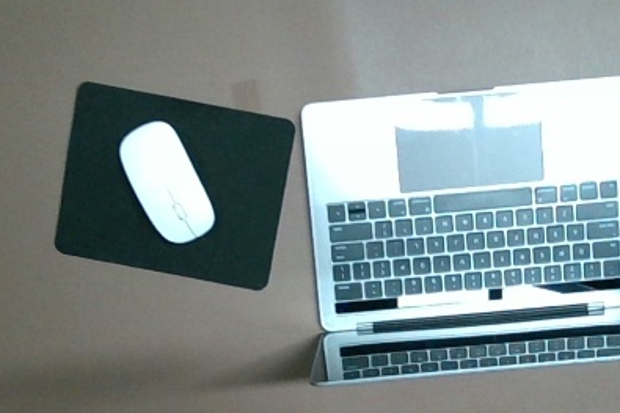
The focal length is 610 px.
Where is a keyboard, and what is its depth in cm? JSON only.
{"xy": [490, 241], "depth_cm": 56.8}
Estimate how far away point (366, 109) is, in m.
0.56
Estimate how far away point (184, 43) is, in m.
0.56
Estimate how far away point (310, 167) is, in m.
0.56
